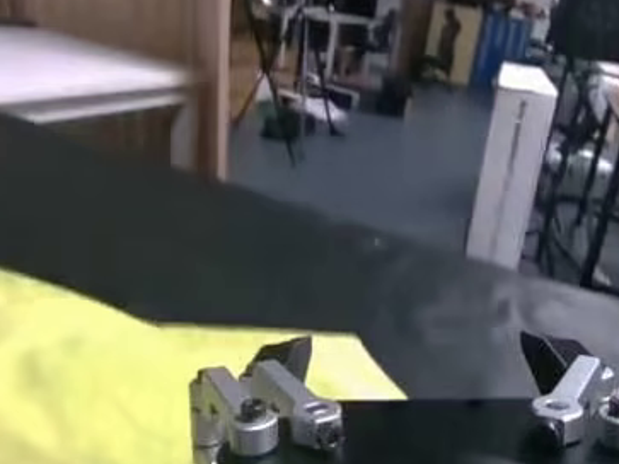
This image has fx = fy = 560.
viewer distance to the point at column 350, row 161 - 361.5 centimeters
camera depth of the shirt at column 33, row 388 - 30.2 centimeters
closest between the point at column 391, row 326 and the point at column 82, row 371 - the point at column 82, row 371
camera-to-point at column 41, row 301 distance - 37.0 centimeters
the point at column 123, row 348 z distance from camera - 33.7 centimeters
